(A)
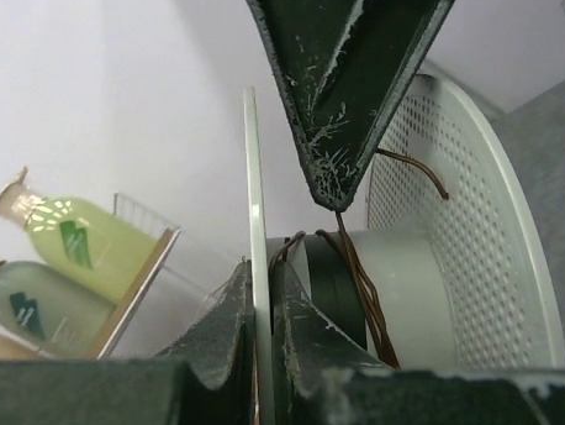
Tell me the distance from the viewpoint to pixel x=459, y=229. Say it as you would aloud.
Sixteen centimetres
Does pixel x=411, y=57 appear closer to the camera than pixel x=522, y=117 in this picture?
Yes
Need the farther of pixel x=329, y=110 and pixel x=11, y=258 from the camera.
Pixel x=11, y=258
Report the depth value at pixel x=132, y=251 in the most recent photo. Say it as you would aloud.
Fifty-five centimetres
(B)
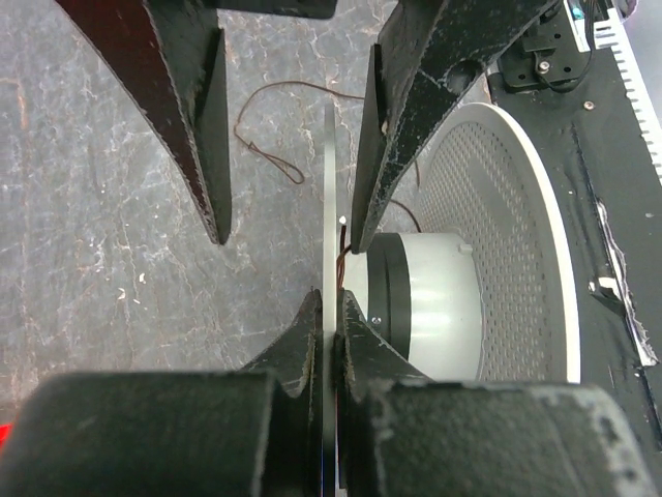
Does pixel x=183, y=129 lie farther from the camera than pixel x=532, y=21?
Yes
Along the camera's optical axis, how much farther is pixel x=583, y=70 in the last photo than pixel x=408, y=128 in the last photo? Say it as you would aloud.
Twenty-six centimetres
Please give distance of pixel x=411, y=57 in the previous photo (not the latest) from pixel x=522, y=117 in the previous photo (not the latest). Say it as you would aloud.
Eighty-one centimetres
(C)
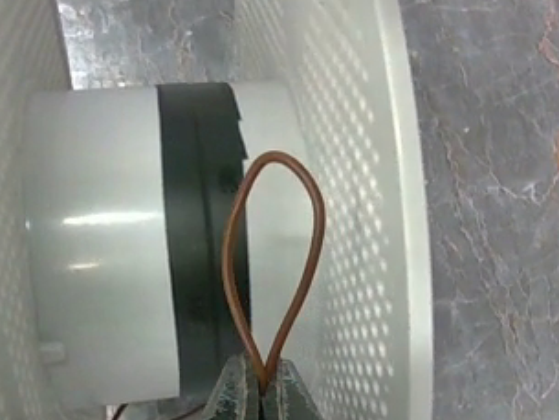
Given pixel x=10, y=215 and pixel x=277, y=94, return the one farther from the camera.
Pixel x=277, y=94
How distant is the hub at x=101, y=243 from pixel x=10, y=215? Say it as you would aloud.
Two centimetres
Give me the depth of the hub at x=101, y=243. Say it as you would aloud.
Fourteen centimetres
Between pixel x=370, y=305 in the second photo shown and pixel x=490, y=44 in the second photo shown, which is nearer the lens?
Pixel x=490, y=44 in the second photo shown
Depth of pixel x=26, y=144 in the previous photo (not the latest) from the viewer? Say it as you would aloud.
Forty-eight centimetres
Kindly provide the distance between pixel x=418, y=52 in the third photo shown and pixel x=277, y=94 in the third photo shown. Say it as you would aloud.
Seventeen centimetres
